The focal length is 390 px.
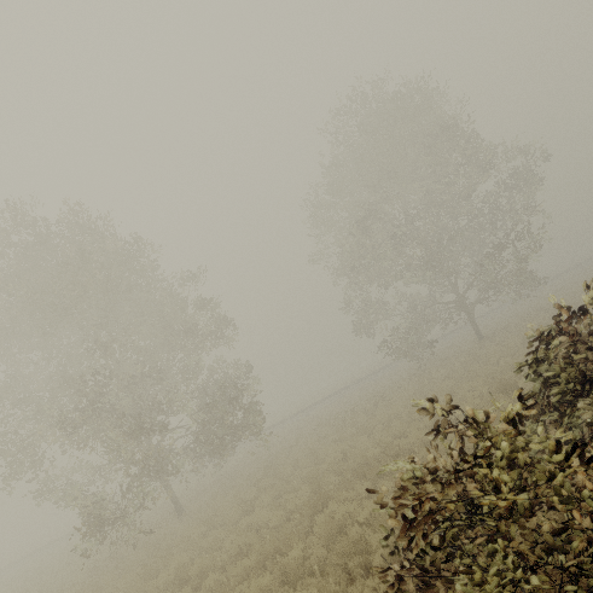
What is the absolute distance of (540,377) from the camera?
224 inches

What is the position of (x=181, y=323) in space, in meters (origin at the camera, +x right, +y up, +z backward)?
(-6.93, -1.69, -22.75)

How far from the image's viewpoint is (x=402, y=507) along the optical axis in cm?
297

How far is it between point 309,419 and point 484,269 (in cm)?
1658

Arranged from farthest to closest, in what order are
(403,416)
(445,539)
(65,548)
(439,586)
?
(65,548)
(403,416)
(439,586)
(445,539)

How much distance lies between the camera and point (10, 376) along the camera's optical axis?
64.9 feet

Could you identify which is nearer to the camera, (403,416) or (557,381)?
(557,381)

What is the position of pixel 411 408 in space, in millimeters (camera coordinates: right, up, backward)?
(4847, -4869, -16456)

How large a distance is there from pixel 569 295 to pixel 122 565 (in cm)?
3208

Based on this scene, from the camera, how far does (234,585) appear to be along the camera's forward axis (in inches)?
338

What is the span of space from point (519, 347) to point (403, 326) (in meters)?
9.78

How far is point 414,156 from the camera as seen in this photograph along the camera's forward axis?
28.0 meters

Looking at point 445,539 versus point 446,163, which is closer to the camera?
point 445,539

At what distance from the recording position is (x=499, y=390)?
44.0ft

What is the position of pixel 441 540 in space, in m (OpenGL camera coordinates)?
(1.34, -2.29, -3.51)

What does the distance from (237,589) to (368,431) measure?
1006 centimetres

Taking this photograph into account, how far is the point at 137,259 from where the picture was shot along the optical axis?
21176mm

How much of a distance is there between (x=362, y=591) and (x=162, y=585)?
7.39 m

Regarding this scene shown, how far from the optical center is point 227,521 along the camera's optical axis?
13335 mm

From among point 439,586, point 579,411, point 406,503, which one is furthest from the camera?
point 579,411

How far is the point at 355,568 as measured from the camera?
707 cm

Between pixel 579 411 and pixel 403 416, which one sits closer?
pixel 579 411
